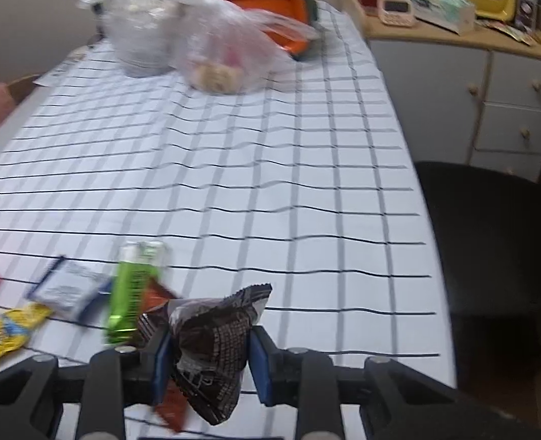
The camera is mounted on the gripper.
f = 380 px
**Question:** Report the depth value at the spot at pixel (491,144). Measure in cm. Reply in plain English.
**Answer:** It's 83.2 centimeters away.

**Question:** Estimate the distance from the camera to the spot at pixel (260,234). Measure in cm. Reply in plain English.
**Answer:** Roughly 37.6 centimeters.

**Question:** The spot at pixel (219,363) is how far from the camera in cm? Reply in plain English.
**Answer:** About 11.9 centimeters from the camera.

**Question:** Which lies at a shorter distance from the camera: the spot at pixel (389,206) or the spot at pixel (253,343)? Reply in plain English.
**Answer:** The nearer one is the spot at pixel (253,343).

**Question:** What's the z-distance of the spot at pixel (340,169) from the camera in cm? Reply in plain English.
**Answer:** The spot at pixel (340,169) sits about 43.4 centimeters away.

